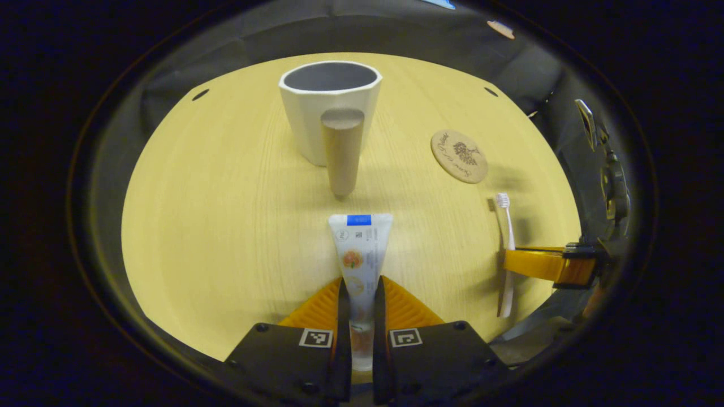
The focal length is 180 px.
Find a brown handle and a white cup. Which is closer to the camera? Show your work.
Brown handle: at (343, 120), depth: about 8.1 cm
White cup: at (325, 85), depth: about 13.9 cm
Compare the depths: 8.1 < 13.9
Closer: brown handle
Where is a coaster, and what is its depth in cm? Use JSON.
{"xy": [456, 151], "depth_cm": 20.7}
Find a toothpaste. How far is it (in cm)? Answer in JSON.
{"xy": [360, 230], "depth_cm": 15.3}
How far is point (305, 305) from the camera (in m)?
0.098
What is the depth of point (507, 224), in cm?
18.6
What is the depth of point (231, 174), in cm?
16.8
